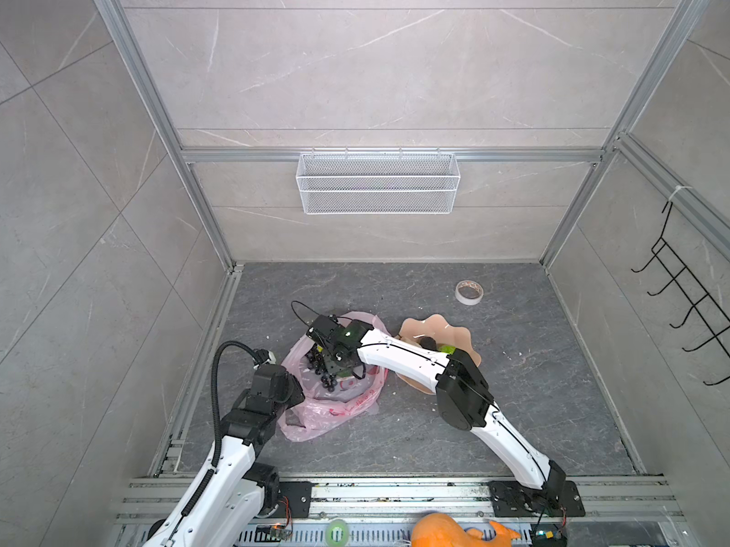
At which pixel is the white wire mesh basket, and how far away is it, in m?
(326, 189), 0.894 m
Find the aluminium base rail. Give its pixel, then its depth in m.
(142, 502), 0.763 m
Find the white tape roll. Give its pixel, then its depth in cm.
(459, 298), 110.9 cm
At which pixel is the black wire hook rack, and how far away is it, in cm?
(670, 260), 75.7 cm
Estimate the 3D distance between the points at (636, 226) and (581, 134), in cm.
28.7
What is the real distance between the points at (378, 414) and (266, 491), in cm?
32.5
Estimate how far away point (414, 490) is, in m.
0.774
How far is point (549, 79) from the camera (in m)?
0.803
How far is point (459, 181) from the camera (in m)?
0.867
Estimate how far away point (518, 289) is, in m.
1.155
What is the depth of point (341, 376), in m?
0.922
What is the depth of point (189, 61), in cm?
76.9
